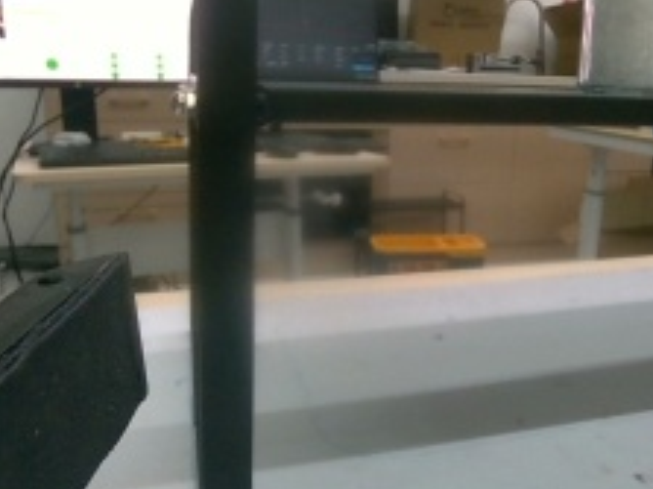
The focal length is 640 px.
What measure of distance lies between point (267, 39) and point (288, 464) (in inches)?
65.38

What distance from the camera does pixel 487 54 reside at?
2.965 meters

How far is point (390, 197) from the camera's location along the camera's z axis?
9.087 ft

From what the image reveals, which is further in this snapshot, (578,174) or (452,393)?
(578,174)

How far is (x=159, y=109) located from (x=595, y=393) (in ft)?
8.178

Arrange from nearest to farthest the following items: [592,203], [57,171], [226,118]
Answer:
[226,118] → [57,171] → [592,203]

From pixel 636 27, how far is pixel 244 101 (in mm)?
133

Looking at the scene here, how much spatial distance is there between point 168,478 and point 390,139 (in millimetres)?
2577

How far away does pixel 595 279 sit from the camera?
44.6cm

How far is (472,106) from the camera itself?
16.5 centimetres

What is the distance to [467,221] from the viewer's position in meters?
2.871

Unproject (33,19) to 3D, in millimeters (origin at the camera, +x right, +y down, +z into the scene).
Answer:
(-632, -491, 1434)

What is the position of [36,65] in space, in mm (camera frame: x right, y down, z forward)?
(-643, -400, 1477)

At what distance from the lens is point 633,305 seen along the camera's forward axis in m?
0.391

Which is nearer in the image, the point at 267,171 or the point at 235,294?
the point at 235,294

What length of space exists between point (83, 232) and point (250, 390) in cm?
167.2

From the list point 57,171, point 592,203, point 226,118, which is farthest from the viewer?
point 592,203

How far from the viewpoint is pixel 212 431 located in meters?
0.171

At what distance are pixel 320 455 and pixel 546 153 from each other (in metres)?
2.869

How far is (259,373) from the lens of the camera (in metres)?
0.309

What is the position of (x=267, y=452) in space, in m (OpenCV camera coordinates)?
(-0.021, 0.077, 0.242)

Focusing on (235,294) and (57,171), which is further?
(57,171)

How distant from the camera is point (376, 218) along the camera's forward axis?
2.720 meters
